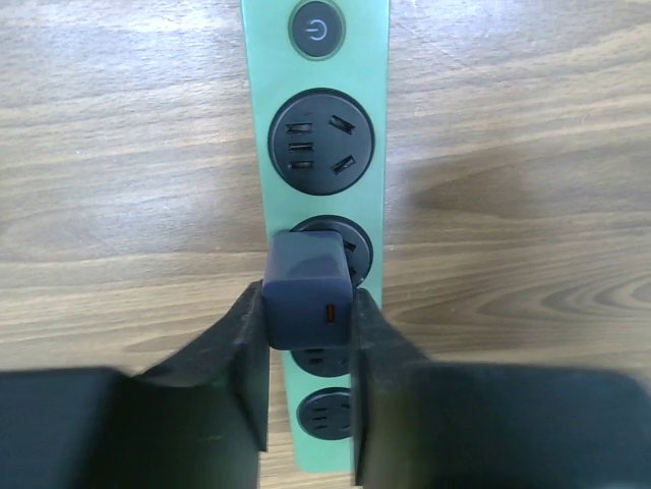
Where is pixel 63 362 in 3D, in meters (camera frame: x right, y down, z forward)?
(-0.140, 0.059, 0.209)

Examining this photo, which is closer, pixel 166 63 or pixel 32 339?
pixel 166 63

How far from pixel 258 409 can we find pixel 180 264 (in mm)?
91

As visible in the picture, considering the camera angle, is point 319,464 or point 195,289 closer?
point 195,289

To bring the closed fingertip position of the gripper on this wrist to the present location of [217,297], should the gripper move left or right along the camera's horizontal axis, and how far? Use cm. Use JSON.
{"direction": "left", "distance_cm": 4.9}

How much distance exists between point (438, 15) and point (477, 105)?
0.126ft

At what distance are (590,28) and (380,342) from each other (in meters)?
0.15

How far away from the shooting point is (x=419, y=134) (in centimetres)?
16.8

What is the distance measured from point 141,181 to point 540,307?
0.21 metres

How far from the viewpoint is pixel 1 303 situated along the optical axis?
0.19m

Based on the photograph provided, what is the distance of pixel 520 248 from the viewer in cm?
19.9

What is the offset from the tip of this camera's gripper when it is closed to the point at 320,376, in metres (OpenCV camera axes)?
(0.002, 0.041, 0.032)

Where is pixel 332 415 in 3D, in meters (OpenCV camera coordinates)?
(0.002, 0.081, 0.195)

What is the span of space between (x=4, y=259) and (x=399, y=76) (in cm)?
19.1

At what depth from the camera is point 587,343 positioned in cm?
23.3

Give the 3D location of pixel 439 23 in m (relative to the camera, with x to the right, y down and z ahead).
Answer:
(0.042, -0.086, 0.150)

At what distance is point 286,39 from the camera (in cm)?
11.7

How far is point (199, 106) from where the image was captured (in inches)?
6.15

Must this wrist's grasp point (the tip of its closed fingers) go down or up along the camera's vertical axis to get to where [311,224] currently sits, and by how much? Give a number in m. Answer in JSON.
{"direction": "up", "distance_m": 0.026}

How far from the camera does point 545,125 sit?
171 mm

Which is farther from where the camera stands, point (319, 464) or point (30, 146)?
point (319, 464)

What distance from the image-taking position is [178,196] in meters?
0.17

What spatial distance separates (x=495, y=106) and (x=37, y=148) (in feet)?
0.62

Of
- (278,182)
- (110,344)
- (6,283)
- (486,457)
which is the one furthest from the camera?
(110,344)

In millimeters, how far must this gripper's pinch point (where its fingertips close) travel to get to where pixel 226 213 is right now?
59

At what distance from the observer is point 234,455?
94 millimetres

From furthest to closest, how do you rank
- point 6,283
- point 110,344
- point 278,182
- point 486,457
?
point 110,344 > point 6,283 > point 278,182 > point 486,457
